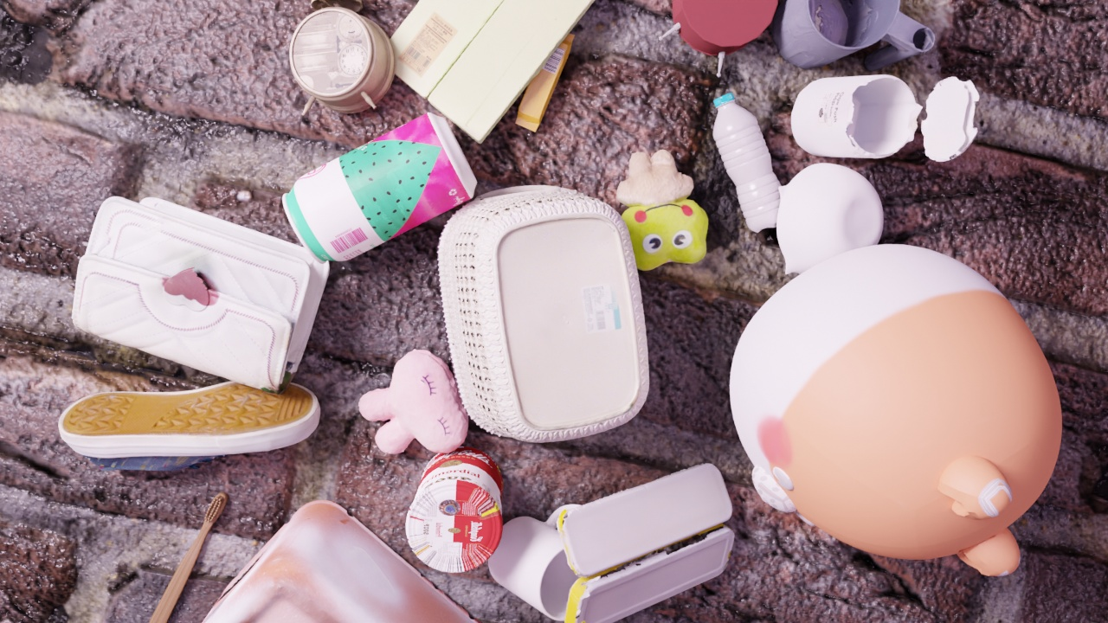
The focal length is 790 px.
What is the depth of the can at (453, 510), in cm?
76.9
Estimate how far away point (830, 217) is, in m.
0.742
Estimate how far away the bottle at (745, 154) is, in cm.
78.1
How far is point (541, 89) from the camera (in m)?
0.765
